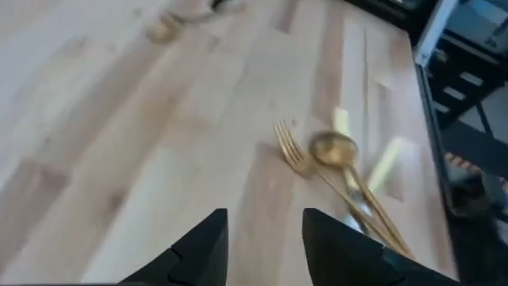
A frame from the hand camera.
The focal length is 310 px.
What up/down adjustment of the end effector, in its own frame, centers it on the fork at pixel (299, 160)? Move the gripper 4.7 centimeters down.
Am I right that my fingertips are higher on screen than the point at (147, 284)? Yes.
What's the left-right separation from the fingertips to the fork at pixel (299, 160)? Looks like 5.3 centimeters right.
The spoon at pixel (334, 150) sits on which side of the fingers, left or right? Right, judging by the image.
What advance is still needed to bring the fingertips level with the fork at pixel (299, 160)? Roughly 21.1 centimeters.
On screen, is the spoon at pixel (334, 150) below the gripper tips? No.
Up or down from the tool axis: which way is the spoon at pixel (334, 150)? It's down.
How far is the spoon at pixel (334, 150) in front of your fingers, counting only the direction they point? About 22.2 centimeters along the axis.
